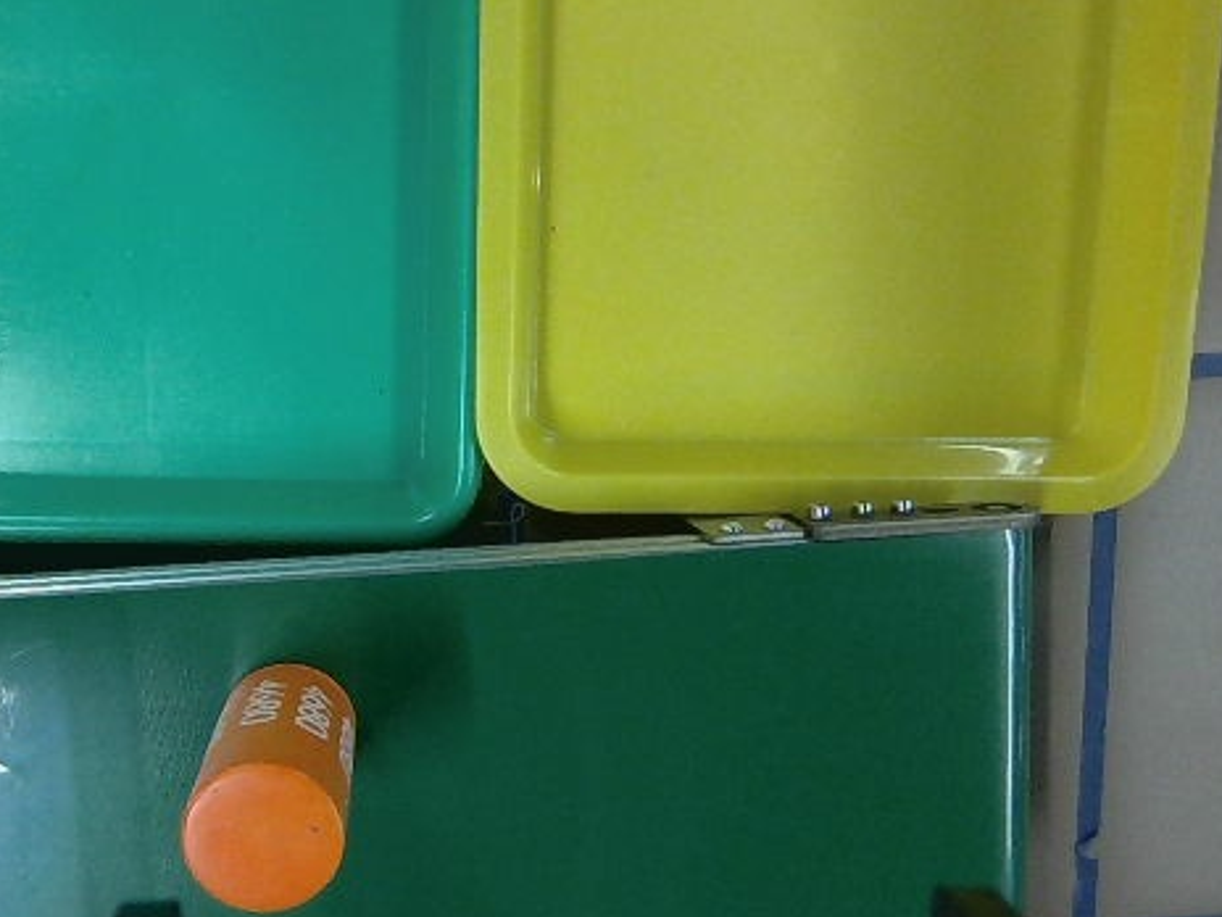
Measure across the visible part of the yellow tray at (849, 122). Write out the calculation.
True span ≈ 26.2 cm
Opposite edges: (483, 179), (1207, 179)
Span in the image = 1207 - 483 = 724 px
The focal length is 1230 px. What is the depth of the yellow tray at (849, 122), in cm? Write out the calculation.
Distance from the camera = focal length · true span / span in the image = 1230 · 26.2 / 724 = 44.5 cm
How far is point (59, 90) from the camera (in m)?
0.45
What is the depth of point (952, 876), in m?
0.44
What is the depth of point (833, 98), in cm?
46.0
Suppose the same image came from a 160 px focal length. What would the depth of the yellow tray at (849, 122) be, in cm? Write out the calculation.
Distance from the camera = focal length · true span / span in the image = 160 · 26.2 / 724 = 5.8 cm
